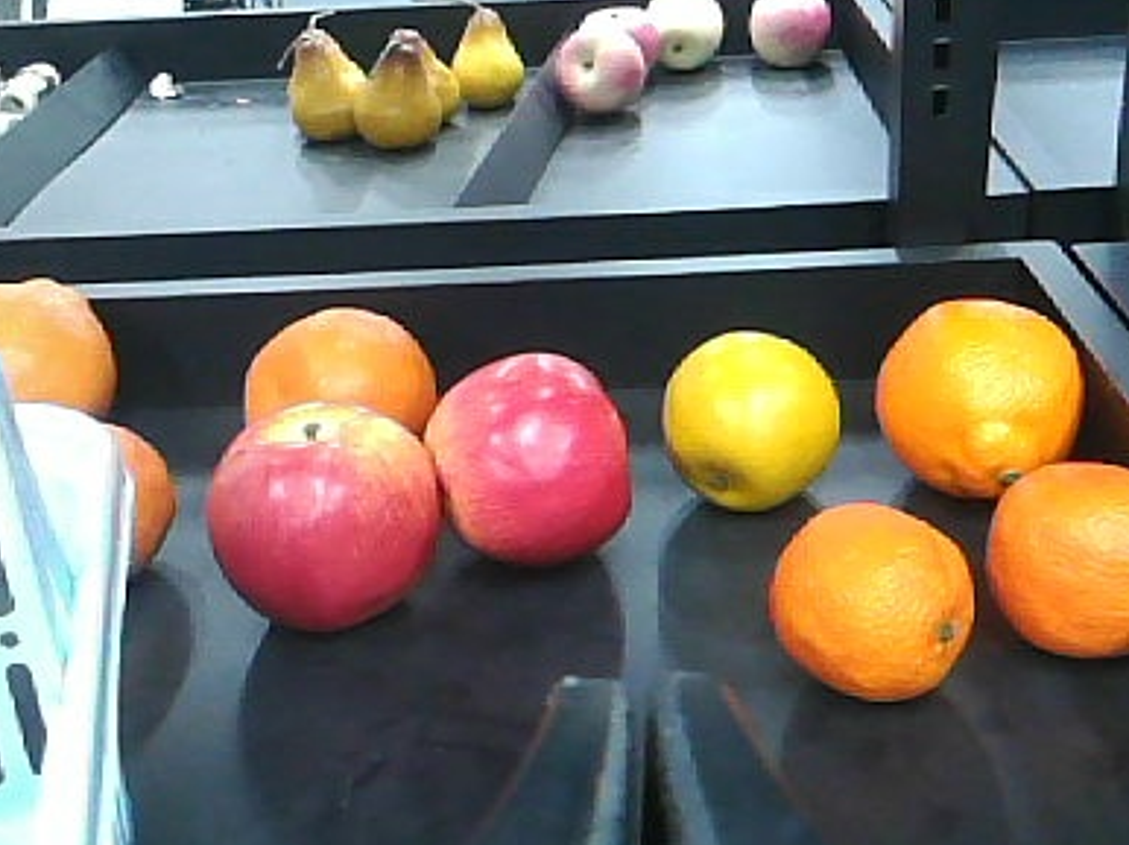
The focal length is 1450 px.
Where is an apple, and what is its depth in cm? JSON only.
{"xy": [326, 486], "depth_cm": 58.0}
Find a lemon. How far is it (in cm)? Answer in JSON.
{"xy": [747, 410], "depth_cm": 65.0}
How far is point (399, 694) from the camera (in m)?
0.57
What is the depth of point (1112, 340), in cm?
68.0
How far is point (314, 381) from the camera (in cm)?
68.6
